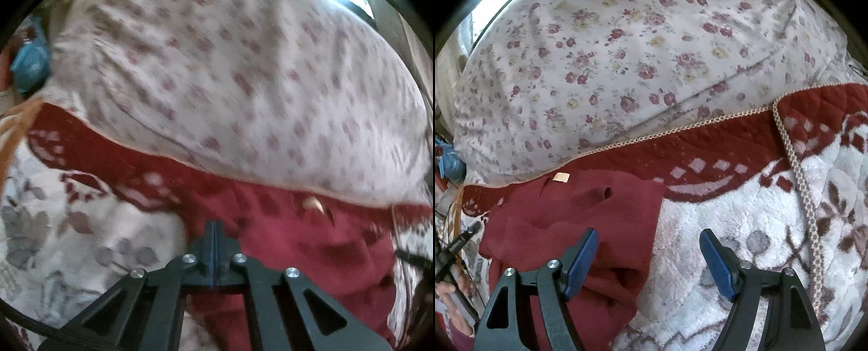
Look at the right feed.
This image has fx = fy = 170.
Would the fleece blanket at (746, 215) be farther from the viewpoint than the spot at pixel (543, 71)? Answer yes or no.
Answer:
no
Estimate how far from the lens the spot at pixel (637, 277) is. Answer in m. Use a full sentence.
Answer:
From where the picture was taken, the spot at pixel (637, 277) is about 0.123 metres away.
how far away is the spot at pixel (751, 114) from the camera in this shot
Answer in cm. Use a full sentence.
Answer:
The range from the camera to the spot at pixel (751, 114) is 21.0 centimetres.
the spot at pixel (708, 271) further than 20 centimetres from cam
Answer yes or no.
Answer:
no
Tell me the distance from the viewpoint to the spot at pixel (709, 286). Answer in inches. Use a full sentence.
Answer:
Along the camera's viewing axis, the spot at pixel (709, 286) is 4.6 inches out.
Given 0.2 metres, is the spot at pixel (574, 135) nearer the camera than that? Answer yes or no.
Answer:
no
